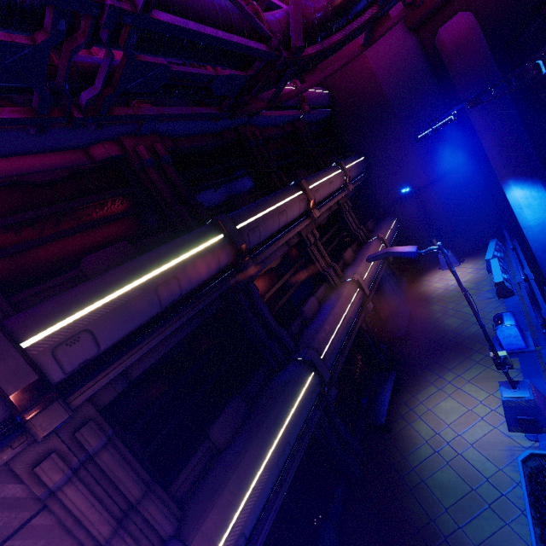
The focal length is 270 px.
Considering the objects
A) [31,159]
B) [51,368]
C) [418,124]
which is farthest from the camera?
[418,124]

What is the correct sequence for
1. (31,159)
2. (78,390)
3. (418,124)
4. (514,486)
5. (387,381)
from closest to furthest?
(78,390) → (31,159) → (514,486) → (387,381) → (418,124)

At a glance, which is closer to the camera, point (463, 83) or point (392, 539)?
point (392, 539)

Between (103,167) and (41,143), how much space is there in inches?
51.9

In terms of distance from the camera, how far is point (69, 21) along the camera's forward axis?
4.02 m

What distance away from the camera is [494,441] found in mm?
7734

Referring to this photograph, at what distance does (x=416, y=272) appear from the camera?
64.8 feet

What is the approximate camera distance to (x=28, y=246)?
5285 mm

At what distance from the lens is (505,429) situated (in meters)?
7.84

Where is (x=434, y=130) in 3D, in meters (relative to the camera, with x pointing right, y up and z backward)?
(3.21, 2.82, -5.42)

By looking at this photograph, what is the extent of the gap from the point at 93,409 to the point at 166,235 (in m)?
4.21

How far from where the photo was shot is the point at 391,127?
55.3 feet

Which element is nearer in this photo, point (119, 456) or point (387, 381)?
point (119, 456)

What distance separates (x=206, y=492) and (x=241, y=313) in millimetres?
4111

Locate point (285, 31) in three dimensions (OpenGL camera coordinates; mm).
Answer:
(372, 7242, -8203)

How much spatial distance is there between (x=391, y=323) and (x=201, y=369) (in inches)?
450

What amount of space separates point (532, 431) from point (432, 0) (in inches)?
791

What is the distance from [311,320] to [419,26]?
17.9m

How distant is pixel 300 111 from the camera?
1423 centimetres

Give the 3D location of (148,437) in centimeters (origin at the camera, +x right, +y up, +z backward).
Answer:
(-261, -342, -569)

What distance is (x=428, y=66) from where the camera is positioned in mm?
16219

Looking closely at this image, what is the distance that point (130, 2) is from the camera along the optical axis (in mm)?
4020

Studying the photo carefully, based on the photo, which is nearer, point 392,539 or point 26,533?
point 26,533
